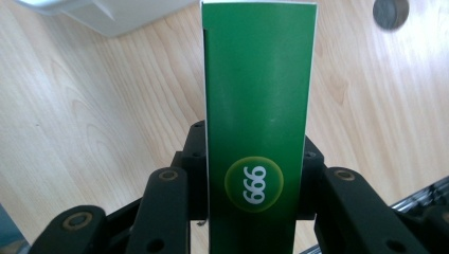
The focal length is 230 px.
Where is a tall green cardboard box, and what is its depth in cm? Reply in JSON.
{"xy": [259, 34], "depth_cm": 6.0}
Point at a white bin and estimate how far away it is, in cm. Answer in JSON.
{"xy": [112, 17], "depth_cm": 19.2}
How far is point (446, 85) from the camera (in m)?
0.309
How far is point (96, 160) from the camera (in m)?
0.263
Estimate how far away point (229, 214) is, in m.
0.074
